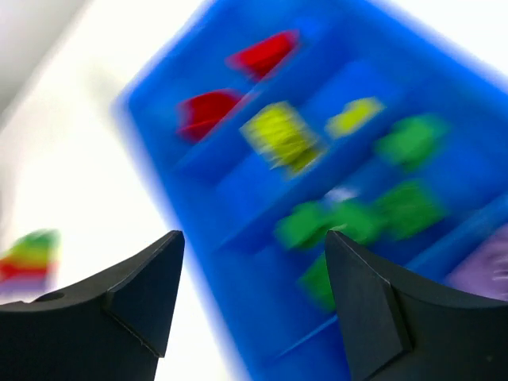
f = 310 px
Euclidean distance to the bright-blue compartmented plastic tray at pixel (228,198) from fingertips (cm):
15.6
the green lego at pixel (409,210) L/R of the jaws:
right
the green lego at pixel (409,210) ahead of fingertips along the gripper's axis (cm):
4.5
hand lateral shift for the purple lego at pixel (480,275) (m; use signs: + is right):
0.132
